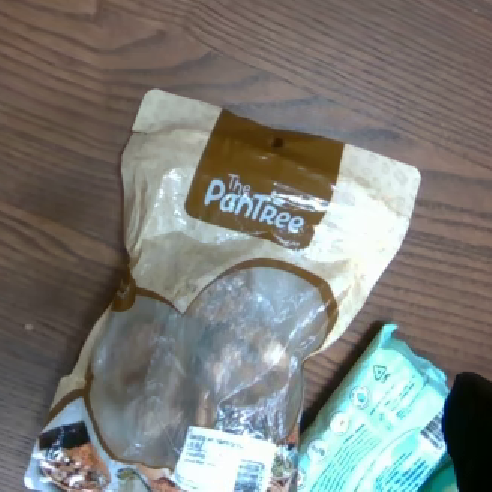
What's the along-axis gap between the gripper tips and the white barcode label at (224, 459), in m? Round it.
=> About 0.10 m
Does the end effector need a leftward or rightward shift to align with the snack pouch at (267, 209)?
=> Right
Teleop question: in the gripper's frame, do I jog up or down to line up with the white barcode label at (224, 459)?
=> Down
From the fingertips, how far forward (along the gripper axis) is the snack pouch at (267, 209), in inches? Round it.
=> About 6 in
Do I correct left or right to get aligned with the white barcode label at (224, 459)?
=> Right
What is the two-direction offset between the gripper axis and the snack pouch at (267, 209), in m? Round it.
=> 0.03 m to the right / 0.03 m down
